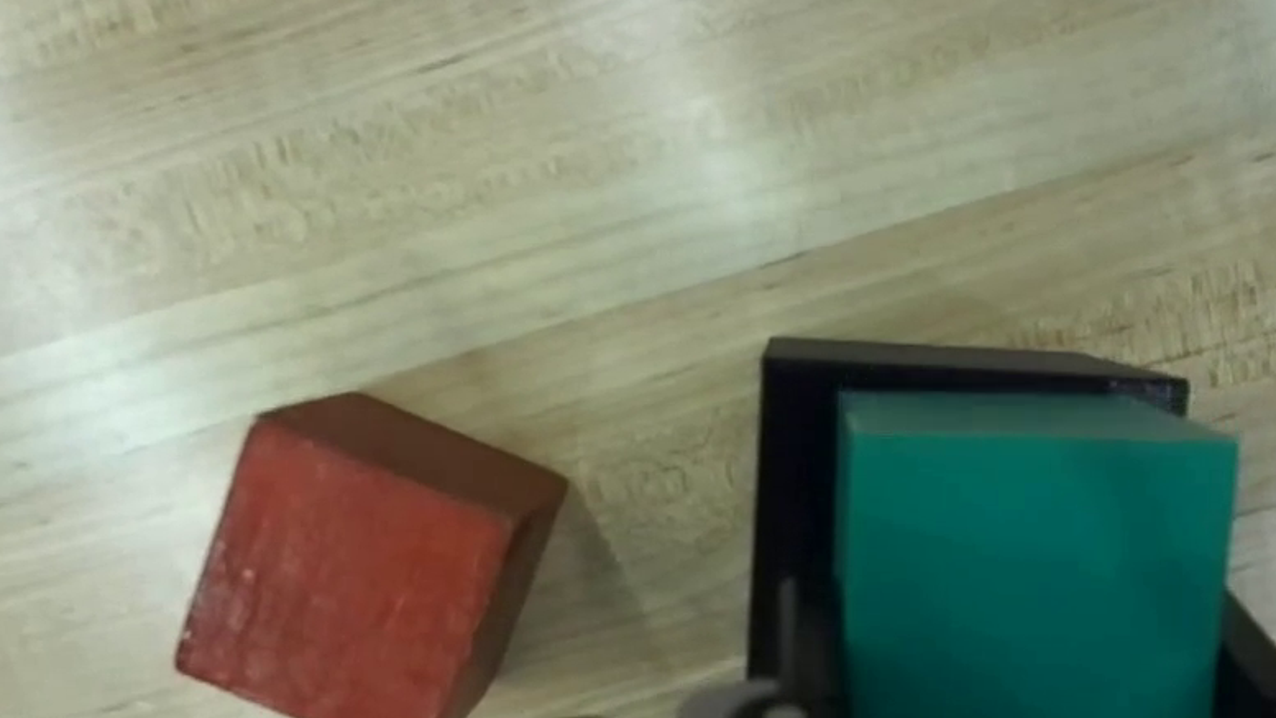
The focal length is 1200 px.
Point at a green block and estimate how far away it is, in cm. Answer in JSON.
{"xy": [1032, 503], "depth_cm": 14.5}
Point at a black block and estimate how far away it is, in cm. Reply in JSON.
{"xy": [813, 368], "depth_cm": 18.6}
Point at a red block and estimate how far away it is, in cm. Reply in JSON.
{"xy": [390, 520], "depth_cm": 21.1}
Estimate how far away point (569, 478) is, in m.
0.263
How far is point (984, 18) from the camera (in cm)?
24.0
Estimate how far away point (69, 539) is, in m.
0.269
